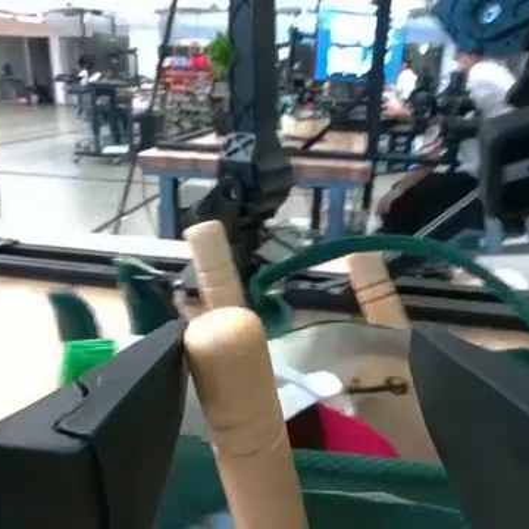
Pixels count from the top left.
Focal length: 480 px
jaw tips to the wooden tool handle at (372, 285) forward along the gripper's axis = 14 cm
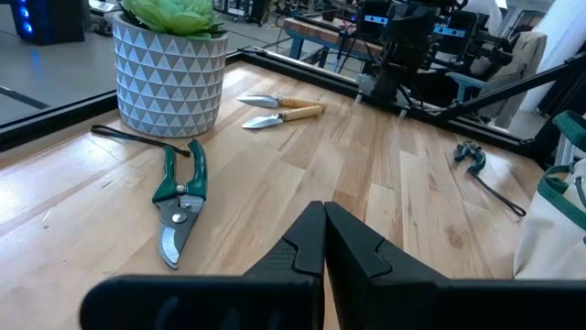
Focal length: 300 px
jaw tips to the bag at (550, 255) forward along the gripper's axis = 12 cm
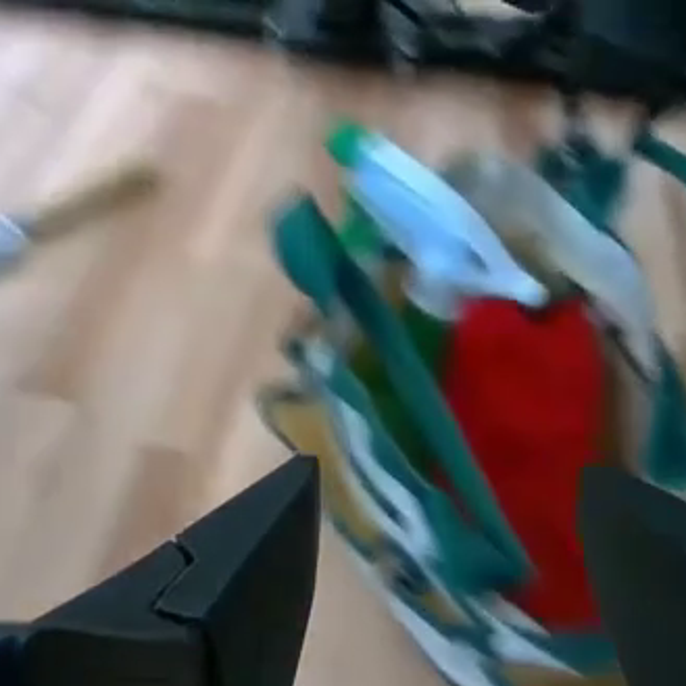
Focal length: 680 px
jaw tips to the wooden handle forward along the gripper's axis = 40 cm
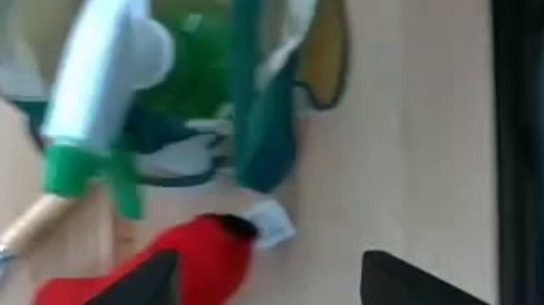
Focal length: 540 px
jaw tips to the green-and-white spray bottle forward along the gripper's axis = 8 cm
